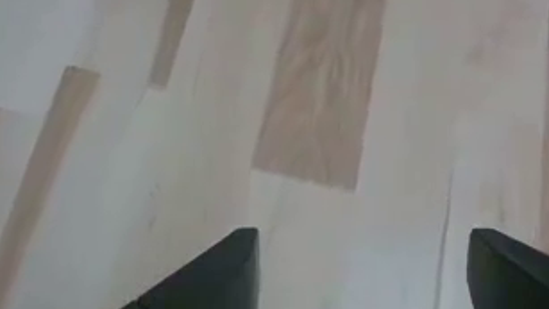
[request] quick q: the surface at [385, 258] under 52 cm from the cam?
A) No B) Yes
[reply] B) Yes
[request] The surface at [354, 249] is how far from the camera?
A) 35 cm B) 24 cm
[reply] B) 24 cm
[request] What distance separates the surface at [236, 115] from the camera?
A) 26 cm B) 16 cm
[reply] A) 26 cm
